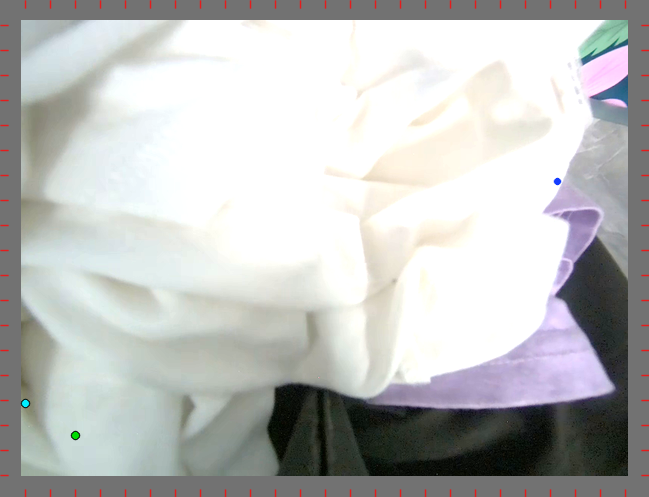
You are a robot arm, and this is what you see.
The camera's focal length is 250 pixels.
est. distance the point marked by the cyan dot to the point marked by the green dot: 14 millimetres
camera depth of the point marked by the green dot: 63 millimetres
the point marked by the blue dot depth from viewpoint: 104 millimetres
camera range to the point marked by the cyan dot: 62 millimetres
